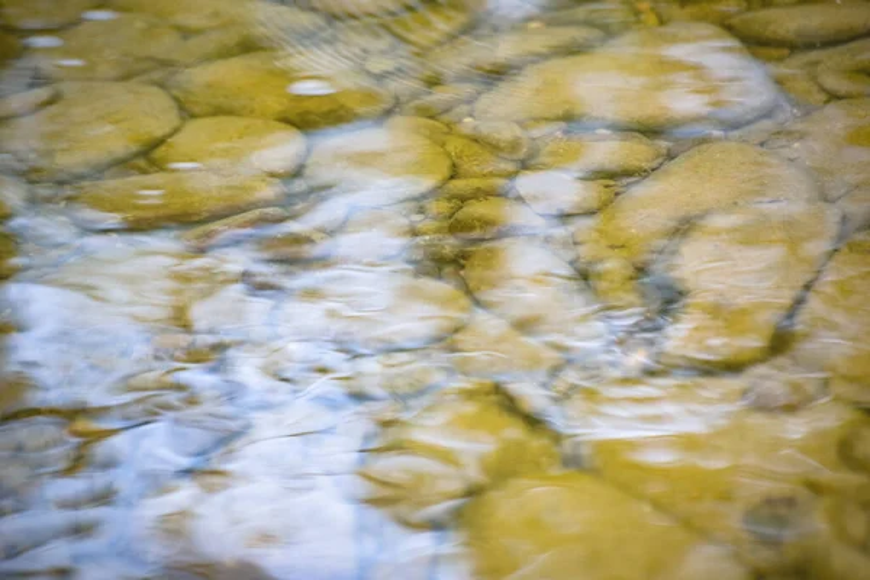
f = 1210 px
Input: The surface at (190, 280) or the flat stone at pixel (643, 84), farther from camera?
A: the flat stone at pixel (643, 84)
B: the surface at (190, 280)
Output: A: the flat stone at pixel (643, 84)
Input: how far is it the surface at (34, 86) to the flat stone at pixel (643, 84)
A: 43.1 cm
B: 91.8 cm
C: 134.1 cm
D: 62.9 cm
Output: D: 62.9 cm
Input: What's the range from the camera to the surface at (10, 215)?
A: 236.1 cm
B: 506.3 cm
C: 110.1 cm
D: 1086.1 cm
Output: C: 110.1 cm
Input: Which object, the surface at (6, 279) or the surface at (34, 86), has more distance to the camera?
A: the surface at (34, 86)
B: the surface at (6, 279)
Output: A: the surface at (34, 86)
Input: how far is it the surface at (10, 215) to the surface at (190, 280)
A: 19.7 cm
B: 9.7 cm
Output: A: 19.7 cm
